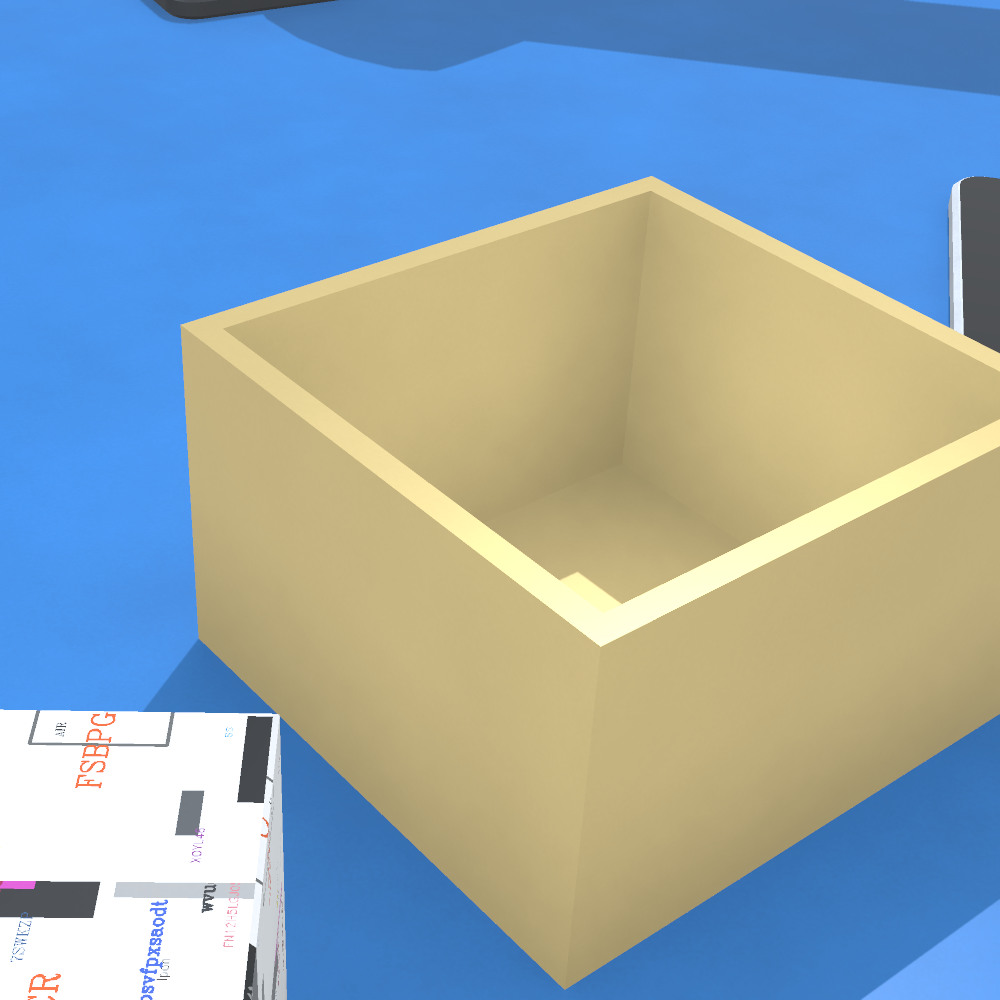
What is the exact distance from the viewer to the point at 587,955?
279mm

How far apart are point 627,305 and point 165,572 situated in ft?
0.360

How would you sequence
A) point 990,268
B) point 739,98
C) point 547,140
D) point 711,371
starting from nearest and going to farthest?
1. point 711,371
2. point 990,268
3. point 547,140
4. point 739,98

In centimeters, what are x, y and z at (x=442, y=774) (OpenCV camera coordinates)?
(-0.9, 4.4, 28.8)

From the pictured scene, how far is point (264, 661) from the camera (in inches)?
12.84

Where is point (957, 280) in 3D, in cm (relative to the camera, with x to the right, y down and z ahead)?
(12.0, -5.8, 47.2)

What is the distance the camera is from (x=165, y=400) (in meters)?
0.417

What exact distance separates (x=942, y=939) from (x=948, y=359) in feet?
0.326

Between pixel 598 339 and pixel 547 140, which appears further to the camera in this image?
pixel 547 140

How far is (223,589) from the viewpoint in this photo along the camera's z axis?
33.0 centimetres

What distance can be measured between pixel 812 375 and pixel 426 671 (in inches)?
4.25

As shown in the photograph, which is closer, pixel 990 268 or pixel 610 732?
pixel 610 732

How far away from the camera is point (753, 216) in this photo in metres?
0.515

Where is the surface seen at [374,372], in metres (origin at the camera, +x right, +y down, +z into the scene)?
(-0.023, -0.024, 0.336)

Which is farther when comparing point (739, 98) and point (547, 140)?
point (739, 98)

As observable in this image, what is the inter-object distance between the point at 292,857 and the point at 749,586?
95 mm

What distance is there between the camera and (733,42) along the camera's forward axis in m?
0.633

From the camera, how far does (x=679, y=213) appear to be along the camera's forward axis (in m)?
0.358

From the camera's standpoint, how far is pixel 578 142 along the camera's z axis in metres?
0.553

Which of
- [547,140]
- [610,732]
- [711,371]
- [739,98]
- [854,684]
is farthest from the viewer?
[739,98]

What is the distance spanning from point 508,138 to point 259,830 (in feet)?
1.201

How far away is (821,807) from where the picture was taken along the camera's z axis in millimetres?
308

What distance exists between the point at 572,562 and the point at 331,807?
8.3 centimetres
